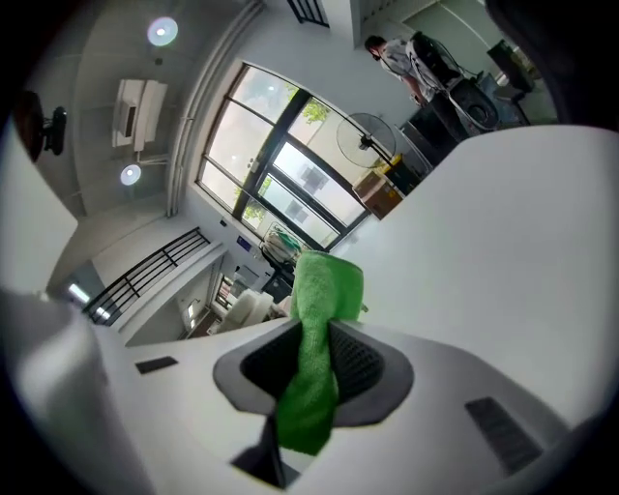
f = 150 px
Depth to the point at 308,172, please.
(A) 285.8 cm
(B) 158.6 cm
A
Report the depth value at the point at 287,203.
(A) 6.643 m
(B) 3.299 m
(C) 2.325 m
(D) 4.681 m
B
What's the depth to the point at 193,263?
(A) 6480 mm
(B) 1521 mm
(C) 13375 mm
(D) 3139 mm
D
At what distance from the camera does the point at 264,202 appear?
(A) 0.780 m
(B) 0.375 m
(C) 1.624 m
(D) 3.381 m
D
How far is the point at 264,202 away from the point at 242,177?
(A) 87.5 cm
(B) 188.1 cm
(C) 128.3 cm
A
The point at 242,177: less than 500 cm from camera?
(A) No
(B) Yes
B
